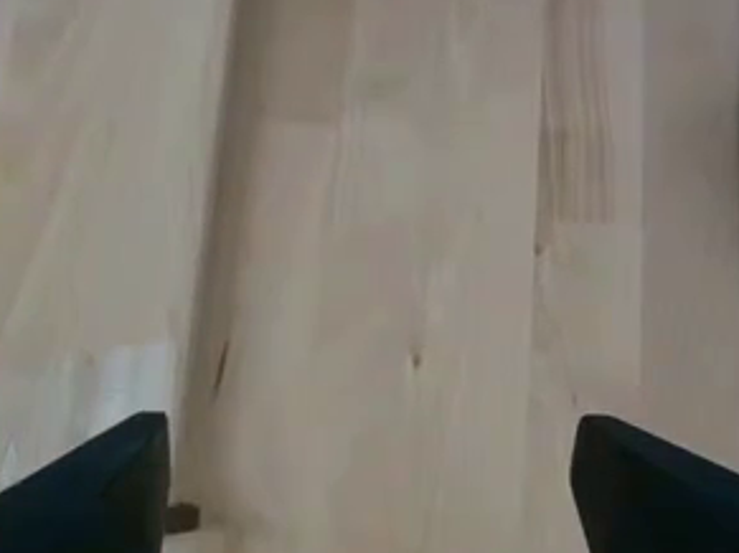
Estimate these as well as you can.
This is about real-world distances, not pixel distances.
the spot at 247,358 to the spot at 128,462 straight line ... 289 mm.
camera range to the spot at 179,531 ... 342 mm.
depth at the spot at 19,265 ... 343 mm.
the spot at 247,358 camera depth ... 373 mm.
